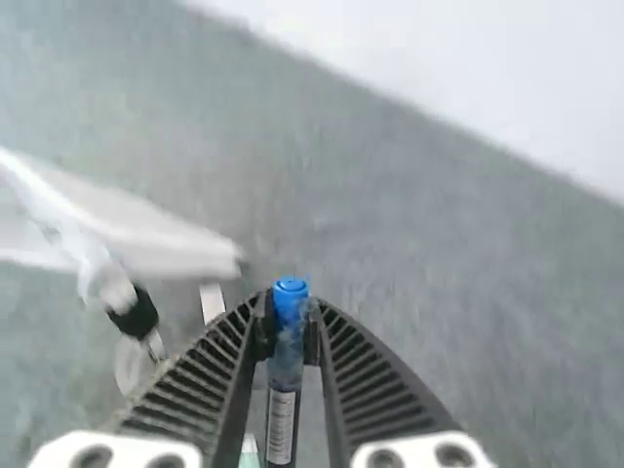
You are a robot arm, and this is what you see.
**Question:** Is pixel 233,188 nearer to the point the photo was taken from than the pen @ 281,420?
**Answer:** No.

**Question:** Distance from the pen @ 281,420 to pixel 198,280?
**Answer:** 237 mm.

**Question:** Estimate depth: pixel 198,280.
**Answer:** 354 mm.

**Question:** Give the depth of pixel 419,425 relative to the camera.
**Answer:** 84 mm.

